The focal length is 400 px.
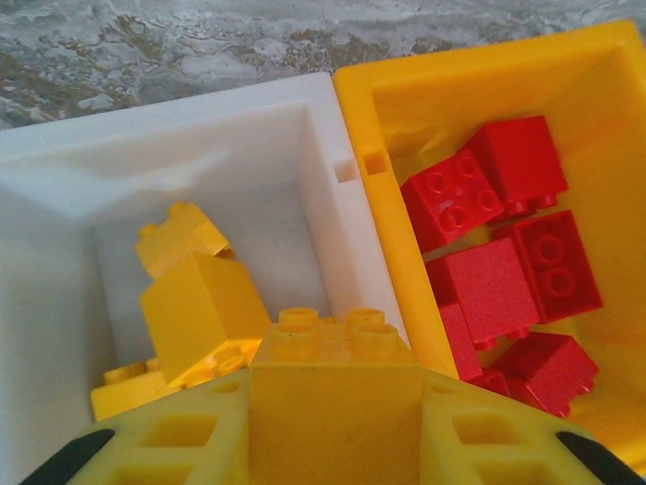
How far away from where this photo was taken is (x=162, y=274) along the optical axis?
15.5 cm

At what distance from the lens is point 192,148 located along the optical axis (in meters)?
0.133

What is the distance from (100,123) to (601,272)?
209 mm

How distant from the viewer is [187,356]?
0.137 metres

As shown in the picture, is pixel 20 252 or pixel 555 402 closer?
pixel 20 252

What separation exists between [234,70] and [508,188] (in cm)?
15.0

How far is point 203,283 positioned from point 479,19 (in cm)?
21.9

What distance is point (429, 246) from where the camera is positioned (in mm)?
175

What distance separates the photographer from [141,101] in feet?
0.658

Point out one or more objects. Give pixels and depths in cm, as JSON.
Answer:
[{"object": "yellow bin", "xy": [606, 61], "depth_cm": 15.0}, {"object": "orange brick", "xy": [333, 395], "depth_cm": 7.2}, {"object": "white bin", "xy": [203, 132], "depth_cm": 12.6}]

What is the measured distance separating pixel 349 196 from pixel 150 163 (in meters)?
0.070

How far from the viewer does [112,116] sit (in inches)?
4.64

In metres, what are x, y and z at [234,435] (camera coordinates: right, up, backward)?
(-0.015, -0.031, -0.063)

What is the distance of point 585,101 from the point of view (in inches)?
6.46

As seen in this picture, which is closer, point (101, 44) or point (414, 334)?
point (414, 334)

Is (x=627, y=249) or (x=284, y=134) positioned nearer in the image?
(x=284, y=134)

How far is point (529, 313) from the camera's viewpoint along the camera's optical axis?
16.5cm

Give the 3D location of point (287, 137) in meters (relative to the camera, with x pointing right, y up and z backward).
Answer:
(-0.015, 0.039, -0.145)
